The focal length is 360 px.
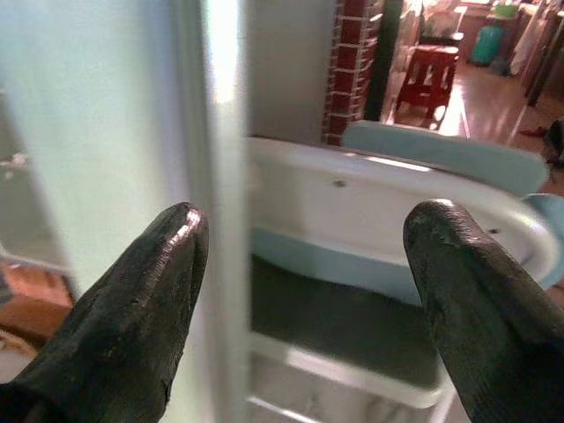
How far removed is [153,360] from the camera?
0.065 meters

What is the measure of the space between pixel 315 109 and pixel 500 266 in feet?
2.728

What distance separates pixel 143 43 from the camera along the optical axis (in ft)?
0.579

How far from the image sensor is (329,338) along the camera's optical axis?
560 millimetres

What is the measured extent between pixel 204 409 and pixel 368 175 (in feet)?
1.007

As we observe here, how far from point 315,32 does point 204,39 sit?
684 millimetres

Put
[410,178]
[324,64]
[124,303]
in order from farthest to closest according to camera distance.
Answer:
1. [324,64]
2. [410,178]
3. [124,303]

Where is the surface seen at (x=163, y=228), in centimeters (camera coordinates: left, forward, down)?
(2.7, 8.1, 0.5)

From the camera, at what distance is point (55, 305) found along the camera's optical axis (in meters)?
0.981

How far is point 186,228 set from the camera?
85 millimetres

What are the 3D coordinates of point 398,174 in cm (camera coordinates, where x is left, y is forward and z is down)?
(-10.2, 31.4, -2.9)

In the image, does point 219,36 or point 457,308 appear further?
point 219,36

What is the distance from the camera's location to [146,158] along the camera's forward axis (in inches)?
8.23

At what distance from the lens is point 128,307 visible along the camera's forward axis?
0.060 m

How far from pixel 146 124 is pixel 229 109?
0.047m

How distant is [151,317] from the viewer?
64 mm

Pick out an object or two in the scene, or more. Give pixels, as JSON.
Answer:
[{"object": "blue chair", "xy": [440, 153]}]
